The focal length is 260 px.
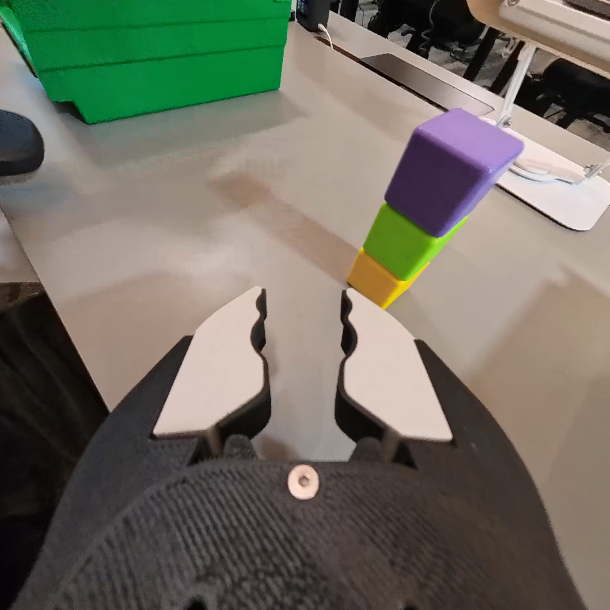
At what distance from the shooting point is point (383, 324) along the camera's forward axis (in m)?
0.10

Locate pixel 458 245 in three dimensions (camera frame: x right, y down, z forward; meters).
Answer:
(0.161, -0.063, 0.269)

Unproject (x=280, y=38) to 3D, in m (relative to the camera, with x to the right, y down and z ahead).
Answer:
(-0.032, -0.347, 0.334)

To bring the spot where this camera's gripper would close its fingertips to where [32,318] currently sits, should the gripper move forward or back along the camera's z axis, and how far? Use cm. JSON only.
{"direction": "forward", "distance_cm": 9.7}

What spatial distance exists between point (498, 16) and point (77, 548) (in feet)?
1.53

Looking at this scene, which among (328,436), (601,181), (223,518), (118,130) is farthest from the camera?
(601,181)

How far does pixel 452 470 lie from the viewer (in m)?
0.06

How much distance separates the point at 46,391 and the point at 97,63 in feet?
1.03

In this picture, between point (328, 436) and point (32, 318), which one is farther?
point (32, 318)

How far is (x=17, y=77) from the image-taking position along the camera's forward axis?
31.7cm

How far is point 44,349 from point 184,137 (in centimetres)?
26.4

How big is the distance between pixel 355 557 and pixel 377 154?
1.283 feet

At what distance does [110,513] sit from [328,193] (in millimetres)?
294

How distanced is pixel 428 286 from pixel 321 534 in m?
0.23

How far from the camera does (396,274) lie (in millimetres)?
178

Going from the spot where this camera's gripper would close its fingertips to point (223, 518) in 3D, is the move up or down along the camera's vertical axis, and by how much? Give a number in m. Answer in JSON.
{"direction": "down", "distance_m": 0.045}

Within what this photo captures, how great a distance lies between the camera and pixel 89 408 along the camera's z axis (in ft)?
0.71

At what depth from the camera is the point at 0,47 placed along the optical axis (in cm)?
34.8

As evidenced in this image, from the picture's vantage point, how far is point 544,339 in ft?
0.73

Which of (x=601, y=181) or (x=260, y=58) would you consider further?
(x=601, y=181)

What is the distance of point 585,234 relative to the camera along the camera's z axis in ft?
1.01

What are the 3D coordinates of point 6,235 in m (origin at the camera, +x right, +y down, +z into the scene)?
(-0.288, -0.067, 0.247)

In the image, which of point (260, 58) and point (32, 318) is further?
point (260, 58)

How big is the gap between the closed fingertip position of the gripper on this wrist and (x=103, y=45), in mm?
327

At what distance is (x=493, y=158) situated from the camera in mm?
112

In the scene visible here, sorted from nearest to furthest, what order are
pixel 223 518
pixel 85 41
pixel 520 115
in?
pixel 223 518, pixel 85 41, pixel 520 115

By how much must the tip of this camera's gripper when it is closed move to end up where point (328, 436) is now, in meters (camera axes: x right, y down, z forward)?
(0.016, 0.091, 0.017)
